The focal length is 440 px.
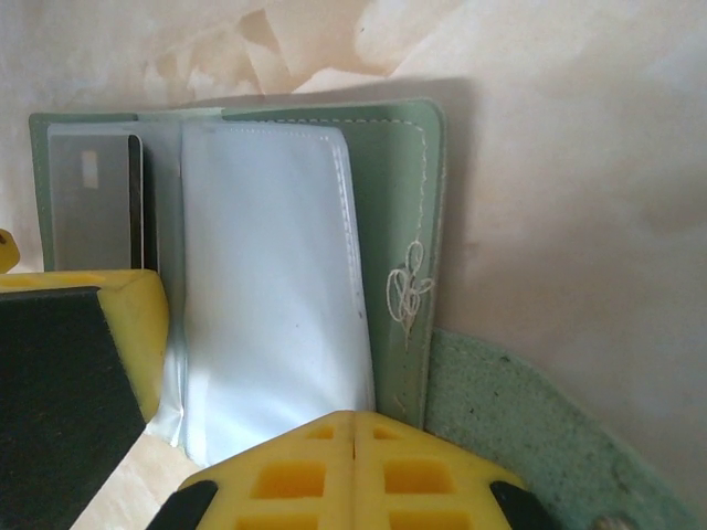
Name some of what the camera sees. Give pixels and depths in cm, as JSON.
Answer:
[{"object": "pale sleeve page", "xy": [271, 287], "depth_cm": 10.4}]

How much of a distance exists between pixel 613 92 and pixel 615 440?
0.055m

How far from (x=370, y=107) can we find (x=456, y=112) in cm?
1.8

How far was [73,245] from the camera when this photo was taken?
0.147 m

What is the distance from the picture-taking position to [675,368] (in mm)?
65

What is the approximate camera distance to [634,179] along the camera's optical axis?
65 millimetres

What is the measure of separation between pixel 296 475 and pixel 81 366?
0.050m

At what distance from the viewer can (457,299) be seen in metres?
0.083

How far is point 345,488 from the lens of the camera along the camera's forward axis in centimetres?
6.3

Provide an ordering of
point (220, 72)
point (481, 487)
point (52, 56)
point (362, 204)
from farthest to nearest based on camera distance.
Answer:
1. point (52, 56)
2. point (220, 72)
3. point (362, 204)
4. point (481, 487)

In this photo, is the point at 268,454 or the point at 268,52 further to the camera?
the point at 268,52

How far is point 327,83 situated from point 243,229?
0.039 m

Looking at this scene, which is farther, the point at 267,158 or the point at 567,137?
the point at 267,158

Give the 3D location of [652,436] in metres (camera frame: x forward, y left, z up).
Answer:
(0.068, -0.047, -0.026)

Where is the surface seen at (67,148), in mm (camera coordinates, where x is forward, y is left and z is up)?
(144, 96, 41)

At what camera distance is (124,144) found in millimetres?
125

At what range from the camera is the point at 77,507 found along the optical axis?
0.291 feet

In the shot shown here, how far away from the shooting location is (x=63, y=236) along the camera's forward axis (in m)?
0.151
